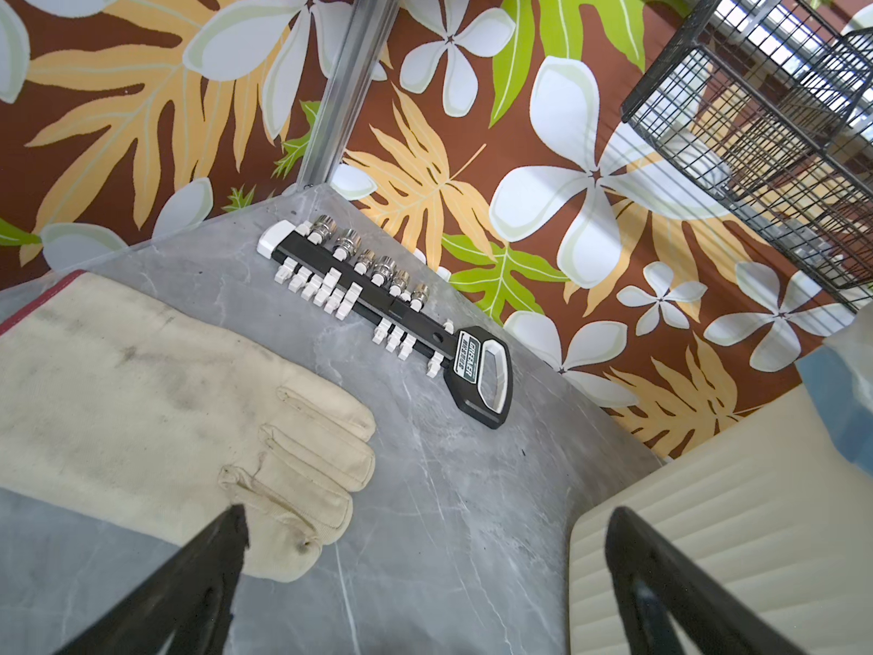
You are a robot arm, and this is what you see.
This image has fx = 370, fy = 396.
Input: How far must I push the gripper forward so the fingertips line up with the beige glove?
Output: About 11.9 cm along the axis.
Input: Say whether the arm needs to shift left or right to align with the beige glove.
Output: Hmm, left.
